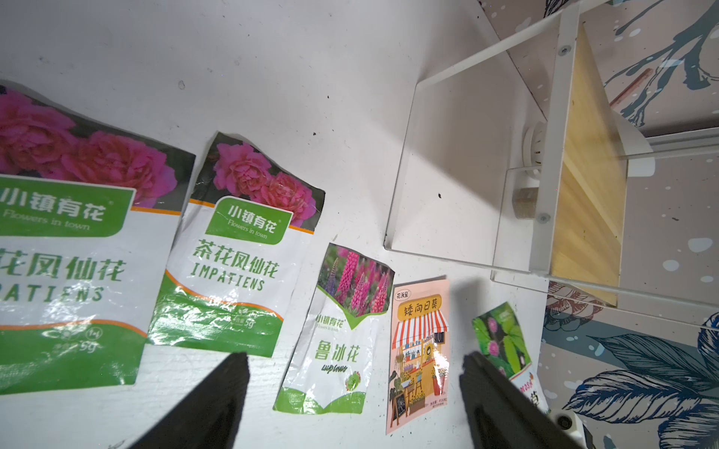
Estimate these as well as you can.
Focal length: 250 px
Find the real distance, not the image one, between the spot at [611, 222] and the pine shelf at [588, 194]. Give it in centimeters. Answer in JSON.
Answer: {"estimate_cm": 11.6}
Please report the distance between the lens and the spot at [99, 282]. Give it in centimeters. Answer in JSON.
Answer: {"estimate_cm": 15.4}
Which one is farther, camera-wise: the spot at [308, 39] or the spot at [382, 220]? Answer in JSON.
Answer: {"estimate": "spot at [382, 220]"}
